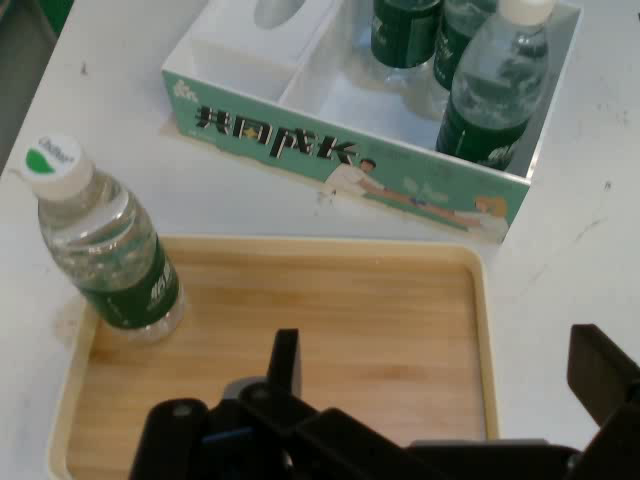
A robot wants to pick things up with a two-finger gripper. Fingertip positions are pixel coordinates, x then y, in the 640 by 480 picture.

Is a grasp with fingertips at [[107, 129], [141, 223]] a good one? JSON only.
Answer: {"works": false, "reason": "slips"}

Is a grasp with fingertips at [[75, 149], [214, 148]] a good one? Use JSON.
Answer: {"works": false, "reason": "slips"}

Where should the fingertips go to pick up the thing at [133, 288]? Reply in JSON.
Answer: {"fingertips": [[41, 244], [110, 145]]}

